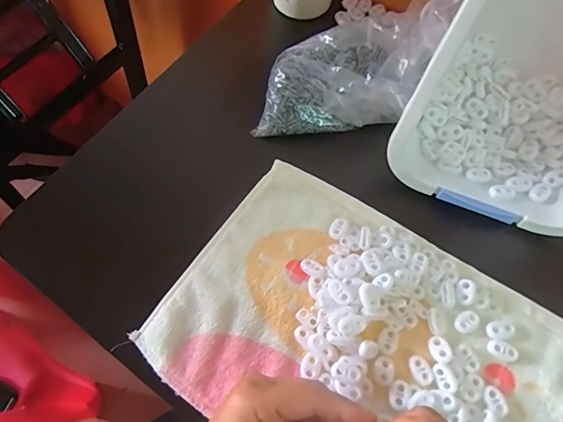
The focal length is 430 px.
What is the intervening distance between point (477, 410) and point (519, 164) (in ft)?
0.76

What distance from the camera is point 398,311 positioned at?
1.232ft

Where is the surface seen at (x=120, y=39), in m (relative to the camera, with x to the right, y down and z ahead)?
(-0.306, -0.325, 0.773)

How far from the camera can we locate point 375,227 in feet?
1.34

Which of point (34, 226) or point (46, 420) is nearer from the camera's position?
point (34, 226)

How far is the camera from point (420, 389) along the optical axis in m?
0.35

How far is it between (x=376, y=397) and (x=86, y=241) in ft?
1.06

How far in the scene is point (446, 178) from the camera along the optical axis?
16.93 inches

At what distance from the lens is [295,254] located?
389 millimetres

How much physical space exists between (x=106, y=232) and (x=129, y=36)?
0.48m

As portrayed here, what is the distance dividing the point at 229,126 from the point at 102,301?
26.2cm

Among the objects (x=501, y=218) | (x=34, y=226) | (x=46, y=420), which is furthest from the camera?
(x=46, y=420)

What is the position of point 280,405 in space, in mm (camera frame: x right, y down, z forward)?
(-2, 122, 269)

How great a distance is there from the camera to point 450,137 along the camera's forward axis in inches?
17.43

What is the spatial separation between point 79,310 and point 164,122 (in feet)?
0.79

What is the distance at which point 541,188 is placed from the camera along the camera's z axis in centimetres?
43.8

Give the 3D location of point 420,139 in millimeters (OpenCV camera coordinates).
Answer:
(132, -70, 446)

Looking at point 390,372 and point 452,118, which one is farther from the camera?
point 452,118

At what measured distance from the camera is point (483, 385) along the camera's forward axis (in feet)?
1.18

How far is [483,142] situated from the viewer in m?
0.45

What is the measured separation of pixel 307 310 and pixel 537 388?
0.18m

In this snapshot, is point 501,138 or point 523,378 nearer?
point 523,378

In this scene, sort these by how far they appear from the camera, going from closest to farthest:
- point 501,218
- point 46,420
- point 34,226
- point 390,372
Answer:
point 390,372 → point 34,226 → point 501,218 → point 46,420
